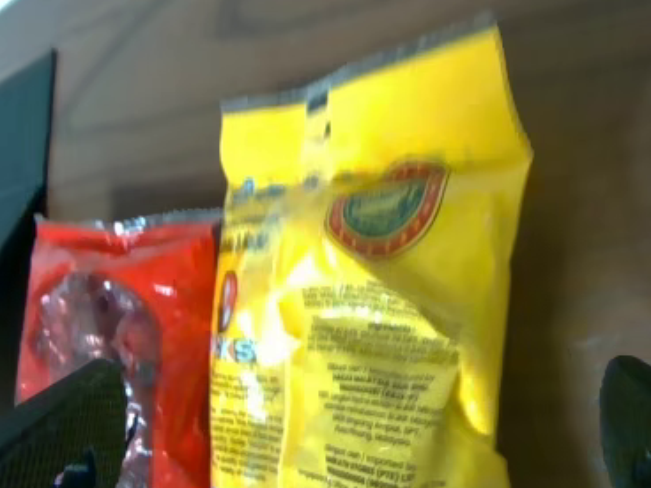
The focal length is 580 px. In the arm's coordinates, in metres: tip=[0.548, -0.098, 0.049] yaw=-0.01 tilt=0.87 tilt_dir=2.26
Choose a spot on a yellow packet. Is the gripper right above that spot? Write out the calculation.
Yellow packet: pixel (379, 160)
Going straight down, the gripper lands at: (424, 389)
Error right in the image ≈ -0.014 m
Error up in the image ≈ 0.050 m
Image right, in the arm's axes = (cos(yaw), sin(yaw)) = (cos(-0.01), sin(-0.01)) = (1.000, -0.010)
Image up, in the arm's axes = (-sin(yaw), cos(yaw)) = (0.010, 1.000)
Move = error right × image right + error up × image up = -0.014 × (1.000, -0.010) + 0.050 × (0.010, 1.000) = (-0.013, 0.050) m
New position = tip + move = (0.548, -0.098) + (-0.013, 0.050) = (0.535, -0.048) m
Length of the move = √((-0.013)² + 0.050²) = 0.052 m
Lined up (within 0.02 m)? 0.052 ≥ 0.02, so no
